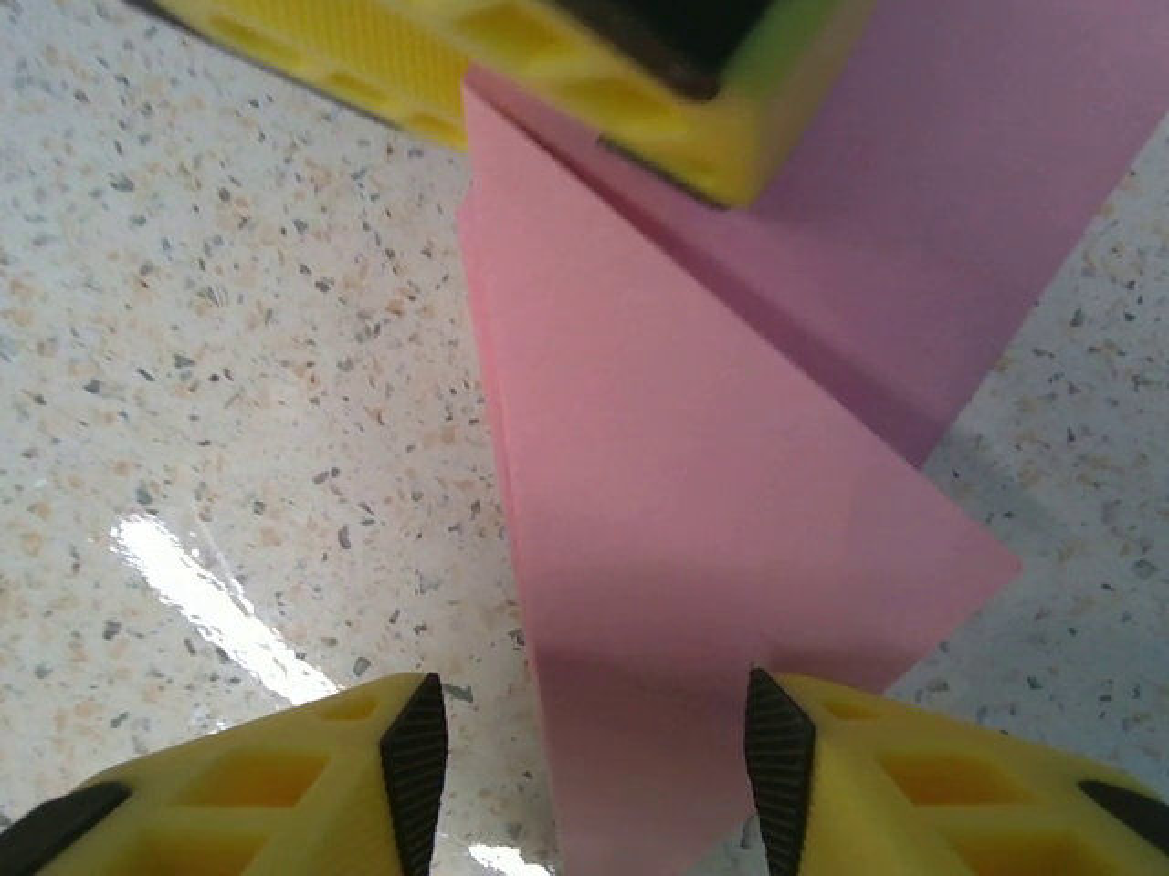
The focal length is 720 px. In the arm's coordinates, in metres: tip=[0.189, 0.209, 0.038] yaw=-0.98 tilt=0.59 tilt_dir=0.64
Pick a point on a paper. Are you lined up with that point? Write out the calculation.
Paper: at (713, 524)
Spot straight below the gripper: (602, 675)
Gap right in the picture: about 0.018 m
Gap up in the picture: about 0.024 m
Picture right, in the arm's axes = (cos(yaw), sin(yaw)) = (cos(-0.98), sin(-0.98)) = (0.557, -0.830)
Picture up, in the arm's axes = (-sin(yaw), cos(yaw)) = (0.830, 0.557)
Move = gap right * picture right + gap up * picture up = 0.018 * (0.557, -0.830) + 0.024 * (0.830, 0.557) = (0.030, -0.002) m
Target = tip + move = (0.189, 0.209) + (0.030, -0.002) = (0.219, 0.207) m
Length of the move = sqrt(0.030^2 + (-0.002)^2) = 0.030 m
Lined up (within 0.02 m)? 0.030 >= 0.02, so no
